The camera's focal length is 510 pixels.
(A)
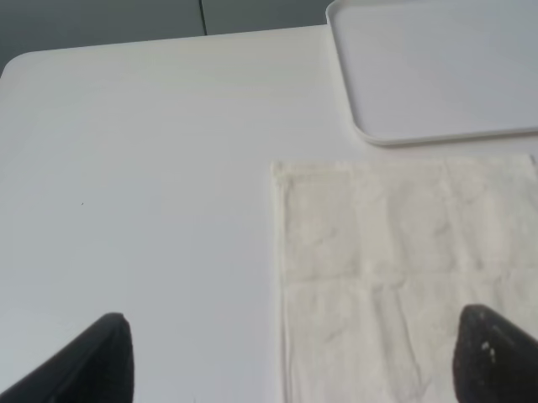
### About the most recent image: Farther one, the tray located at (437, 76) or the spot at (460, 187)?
The tray located at (437, 76)

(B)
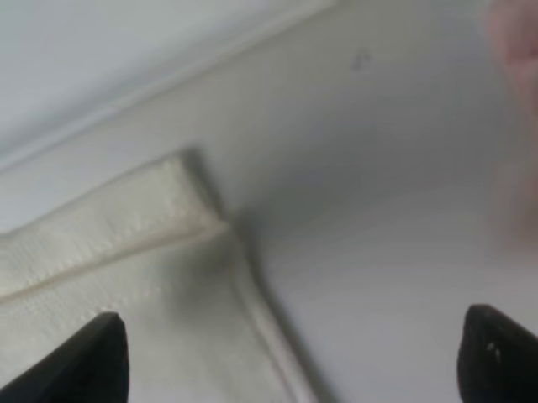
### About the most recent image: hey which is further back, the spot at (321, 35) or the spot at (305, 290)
The spot at (305, 290)

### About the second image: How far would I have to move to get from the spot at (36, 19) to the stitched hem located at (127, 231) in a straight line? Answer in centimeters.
Roughly 5.5 cm

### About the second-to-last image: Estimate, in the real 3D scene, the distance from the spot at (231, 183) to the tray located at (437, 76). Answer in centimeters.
Roughly 27.5 cm

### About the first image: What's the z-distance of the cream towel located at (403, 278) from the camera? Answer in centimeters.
Roughly 42.6 cm

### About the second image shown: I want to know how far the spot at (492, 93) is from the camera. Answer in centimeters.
Roughly 13.3 cm

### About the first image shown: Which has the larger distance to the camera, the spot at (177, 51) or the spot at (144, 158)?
The spot at (177, 51)

